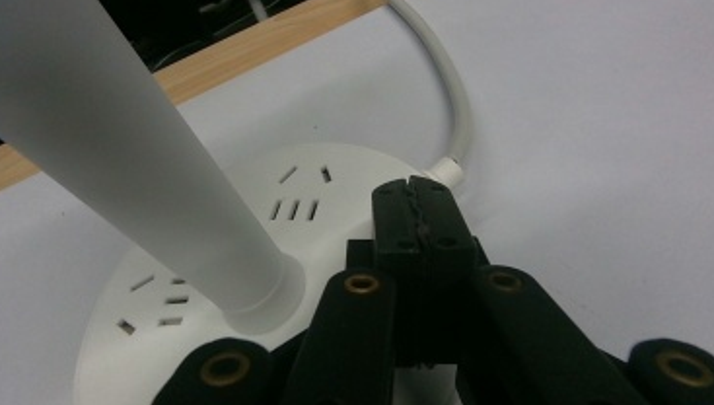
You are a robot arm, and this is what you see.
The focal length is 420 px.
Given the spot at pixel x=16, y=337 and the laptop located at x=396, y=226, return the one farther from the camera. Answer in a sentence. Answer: I can't find the laptop in this picture.
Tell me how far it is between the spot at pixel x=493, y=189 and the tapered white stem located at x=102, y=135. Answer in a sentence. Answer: Measured in 3D, the distance from the spot at pixel x=493, y=189 to the tapered white stem located at x=102, y=135 is 12.5 cm.
